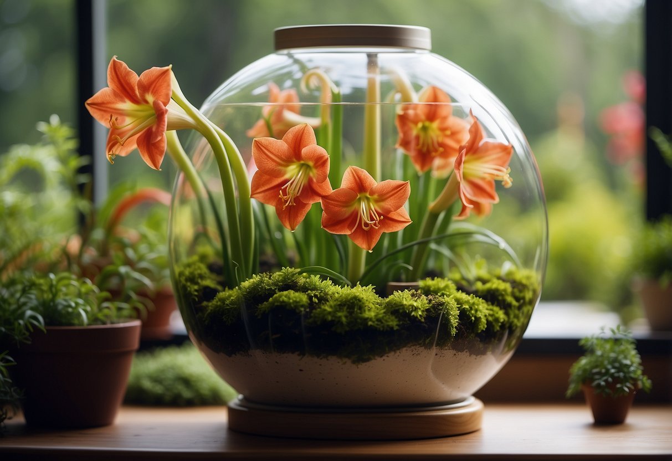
I'm curious how wide the terracotta pot located at (x=75, y=373) is.
(A) 4.3 cm (B) 7.4 cm (C) 12.9 cm
(C)
Length of the wooden base stand (longest side)?
(A) 14.6 cm (B) 23.0 cm (C) 36.1 cm
(B)
What is the distance between the terracotta pot located at (x=75, y=373) and the wooden base stand located at (x=355, y=421), measured point to point?
(A) 57.8 cm (B) 27.8 cm
(B)
What's the real length of the wooden lid, longest dimension?
(A) 3.7 cm (B) 14.4 cm (C) 5.8 cm (D) 9.1 cm
(B)
